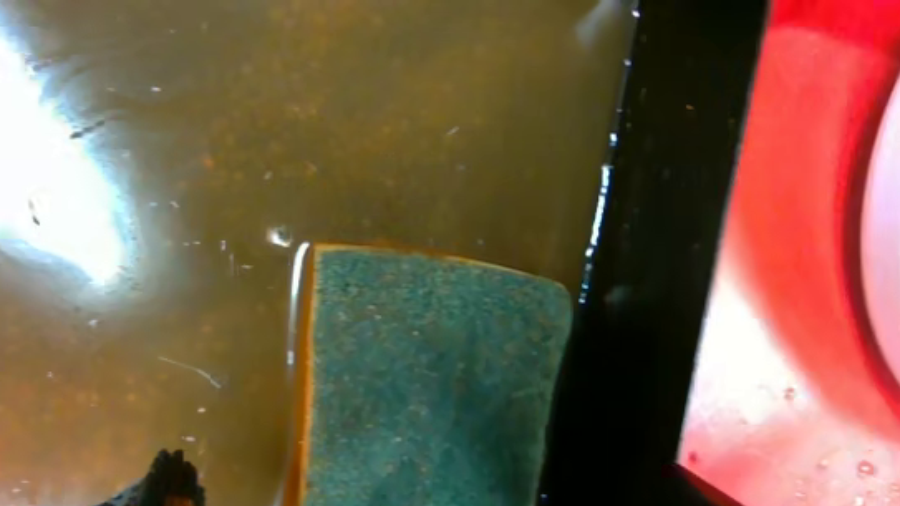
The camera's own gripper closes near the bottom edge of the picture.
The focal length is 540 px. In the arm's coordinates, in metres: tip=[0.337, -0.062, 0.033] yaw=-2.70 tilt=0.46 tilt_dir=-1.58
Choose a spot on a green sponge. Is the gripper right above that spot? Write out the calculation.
Green sponge: pixel (440, 330)
Going straight down, the gripper lands at: (405, 465)
Gap right in the picture: about 0.006 m
Gap up in the picture: about 0.027 m
Picture right, in the arm's axes = (cos(yaw), sin(yaw)) = (cos(-2.70), sin(-2.70)) = (-0.904, -0.427)
Picture up, in the arm's axes = (-sin(yaw), cos(yaw)) = (0.427, -0.904)
Move = gap right * picture right + gap up * picture up = 0.006 * (-0.904, -0.427) + 0.027 * (0.427, -0.904) = (0.006, -0.027) m
New position = tip + move = (0.337, -0.062) + (0.006, -0.027) = (0.343, -0.089) m
Length of the move = sqrt(0.006^2 + (-0.027)^2) = 0.028 m
Lined up (within 0.02 m)? 0.028 >= 0.02, so no
